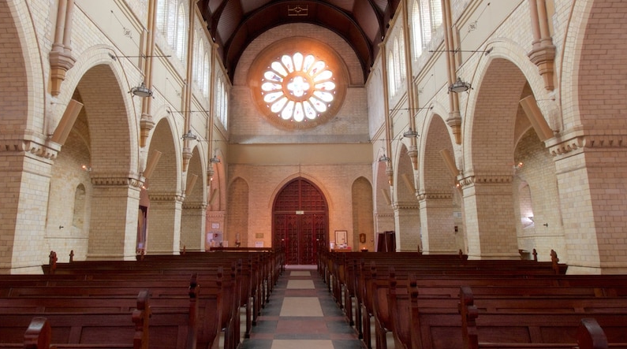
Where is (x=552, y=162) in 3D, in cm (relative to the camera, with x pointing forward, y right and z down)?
(1462, 791, -39)

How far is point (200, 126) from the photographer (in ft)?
55.1

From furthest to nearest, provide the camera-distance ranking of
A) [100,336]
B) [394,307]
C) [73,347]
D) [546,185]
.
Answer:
[546,185], [394,307], [100,336], [73,347]

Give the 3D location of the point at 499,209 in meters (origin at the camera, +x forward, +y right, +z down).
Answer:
(10.39, 4.40, 0.82)

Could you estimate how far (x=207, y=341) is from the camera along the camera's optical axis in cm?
393

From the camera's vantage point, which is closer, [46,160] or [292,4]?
[46,160]

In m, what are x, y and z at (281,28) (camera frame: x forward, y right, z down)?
(23.83, -1.76, -8.06)

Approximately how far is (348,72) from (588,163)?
18.2m

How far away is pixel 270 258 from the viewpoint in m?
11.5

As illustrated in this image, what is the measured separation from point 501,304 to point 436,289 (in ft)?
3.04

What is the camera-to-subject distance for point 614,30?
632 cm

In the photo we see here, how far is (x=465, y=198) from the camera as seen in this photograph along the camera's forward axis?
11009 mm

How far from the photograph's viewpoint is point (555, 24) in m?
7.04

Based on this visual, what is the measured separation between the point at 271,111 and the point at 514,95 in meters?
14.8

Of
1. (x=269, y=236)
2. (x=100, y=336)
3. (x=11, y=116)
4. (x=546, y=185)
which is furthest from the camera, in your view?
(x=269, y=236)

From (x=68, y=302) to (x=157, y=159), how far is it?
8262 mm

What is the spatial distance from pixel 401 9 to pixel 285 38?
30.6 ft

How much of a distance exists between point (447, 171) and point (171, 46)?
9752 millimetres

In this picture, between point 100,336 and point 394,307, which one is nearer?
point 100,336

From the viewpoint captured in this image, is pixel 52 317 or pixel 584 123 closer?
pixel 52 317

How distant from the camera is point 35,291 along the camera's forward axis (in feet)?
13.3

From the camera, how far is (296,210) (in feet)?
74.8

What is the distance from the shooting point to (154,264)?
830 centimetres
